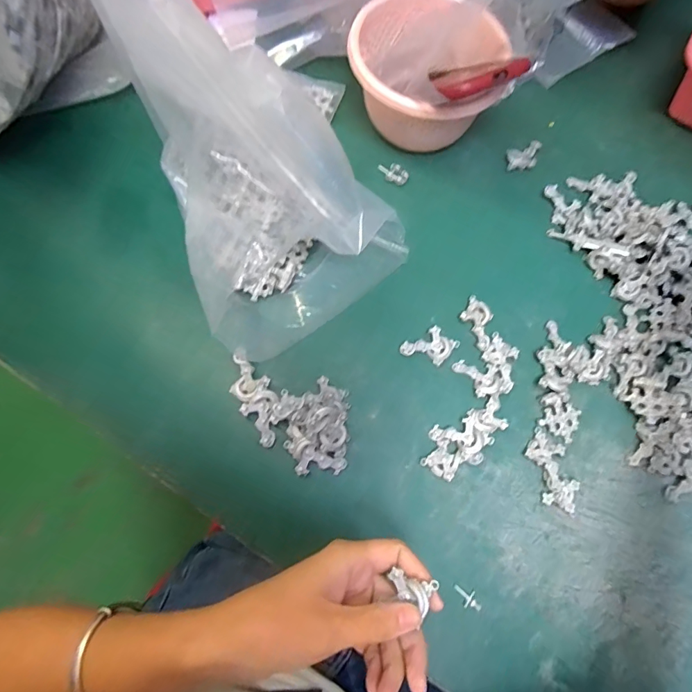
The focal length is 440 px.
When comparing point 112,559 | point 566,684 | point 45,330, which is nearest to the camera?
point 566,684

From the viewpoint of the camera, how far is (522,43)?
1.554ft

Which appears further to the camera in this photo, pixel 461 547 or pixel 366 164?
pixel 366 164

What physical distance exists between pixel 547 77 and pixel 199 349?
0.497 metres

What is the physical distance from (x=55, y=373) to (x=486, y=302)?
393 mm

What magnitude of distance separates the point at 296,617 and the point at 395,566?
0.063 metres

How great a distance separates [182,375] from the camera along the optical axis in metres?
0.392

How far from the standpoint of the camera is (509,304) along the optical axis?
1.359ft

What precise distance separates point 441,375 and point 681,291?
250 millimetres

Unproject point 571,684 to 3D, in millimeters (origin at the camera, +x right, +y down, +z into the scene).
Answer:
(170, 252, 322)

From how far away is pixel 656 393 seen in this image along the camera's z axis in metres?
0.372

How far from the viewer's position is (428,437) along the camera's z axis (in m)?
0.374

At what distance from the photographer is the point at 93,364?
0.411 metres

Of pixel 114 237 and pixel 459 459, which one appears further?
pixel 114 237

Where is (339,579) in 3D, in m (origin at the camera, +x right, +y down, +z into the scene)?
(-0.002, 0.132, 0.256)

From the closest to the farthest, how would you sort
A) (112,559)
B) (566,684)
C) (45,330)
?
1. (566,684)
2. (45,330)
3. (112,559)

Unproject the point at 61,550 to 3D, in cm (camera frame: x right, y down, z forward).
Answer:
(-62.7, 45.5, 106.1)

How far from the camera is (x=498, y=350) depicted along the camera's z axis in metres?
0.393

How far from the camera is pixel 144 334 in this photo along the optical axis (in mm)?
412

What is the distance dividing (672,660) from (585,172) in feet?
1.489

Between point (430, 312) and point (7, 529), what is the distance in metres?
1.176

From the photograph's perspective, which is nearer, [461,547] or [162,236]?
[461,547]

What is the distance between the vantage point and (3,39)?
38.4 cm
